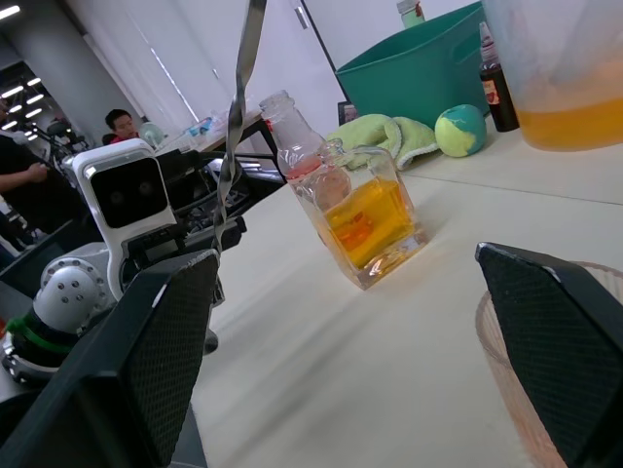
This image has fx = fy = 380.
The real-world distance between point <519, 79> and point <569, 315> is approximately 0.434 m.
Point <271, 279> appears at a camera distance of 0.483 m.
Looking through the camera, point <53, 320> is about 0.303 m away.
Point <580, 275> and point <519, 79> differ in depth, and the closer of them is point <580, 275>.
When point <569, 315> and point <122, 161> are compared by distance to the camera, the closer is point <569, 315>.
